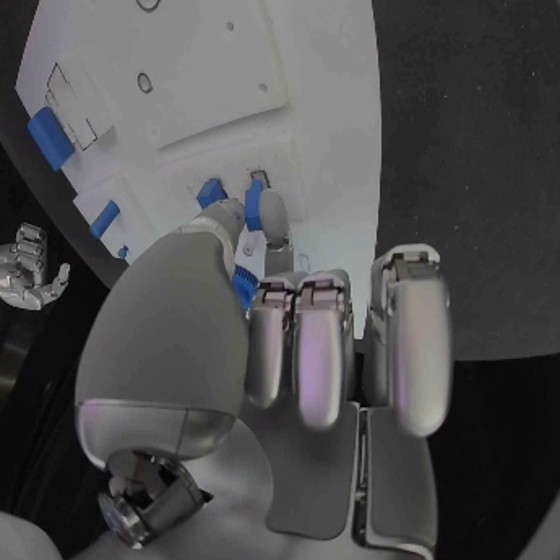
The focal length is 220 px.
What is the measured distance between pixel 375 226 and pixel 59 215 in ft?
1.830

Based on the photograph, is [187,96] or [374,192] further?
[374,192]

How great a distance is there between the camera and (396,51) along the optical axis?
79 millimetres

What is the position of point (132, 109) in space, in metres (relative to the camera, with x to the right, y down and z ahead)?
(-0.113, -0.107, 0.124)

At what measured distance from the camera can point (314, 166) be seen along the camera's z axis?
5.19 inches

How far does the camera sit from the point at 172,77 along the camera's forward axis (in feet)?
0.320

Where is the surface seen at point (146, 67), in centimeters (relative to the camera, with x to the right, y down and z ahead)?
(-8.0, -10.6, 9.3)

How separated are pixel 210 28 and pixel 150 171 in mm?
126

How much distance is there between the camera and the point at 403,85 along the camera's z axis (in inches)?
3.51

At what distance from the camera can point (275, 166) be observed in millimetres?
130

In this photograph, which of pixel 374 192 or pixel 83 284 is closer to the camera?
pixel 374 192

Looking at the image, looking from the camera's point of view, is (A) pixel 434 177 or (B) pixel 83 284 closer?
(A) pixel 434 177

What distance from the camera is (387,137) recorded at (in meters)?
0.111

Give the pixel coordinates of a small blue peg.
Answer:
(249, 205)

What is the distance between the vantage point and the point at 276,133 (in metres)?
0.121

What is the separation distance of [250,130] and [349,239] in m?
0.098

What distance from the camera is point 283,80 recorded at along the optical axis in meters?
0.096

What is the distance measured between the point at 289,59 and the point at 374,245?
12.1 cm
